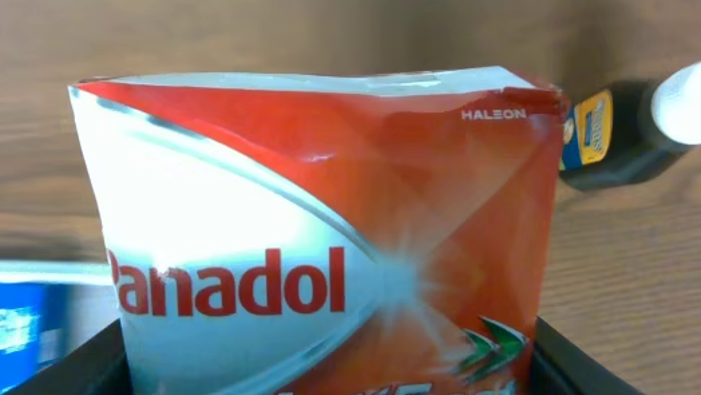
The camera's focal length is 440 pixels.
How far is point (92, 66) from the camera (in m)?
0.292
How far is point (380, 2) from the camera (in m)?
0.288
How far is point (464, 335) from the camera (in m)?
0.062
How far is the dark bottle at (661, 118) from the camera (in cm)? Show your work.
Real size ~ 3.7 cm
Edge pixels: (652, 82), (673, 163)
Size in pixels = sqrt((673 - 652)**2 + (163 - 82)**2) = 84 px
Distance from the camera = focal length * real size / size in pixels = 440 * 3.7 / 84 = 19.4 cm
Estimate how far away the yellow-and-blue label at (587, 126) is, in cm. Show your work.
Real size ~ 3.5 cm
Edge pixels: (584, 164), (590, 98)
Size in pixels = sqrt((590 - 584)**2 + (164 - 98)**2) = 66 px
Distance from the camera = focal length * real size / size in pixels = 440 * 3.5 / 66 = 23.3 cm
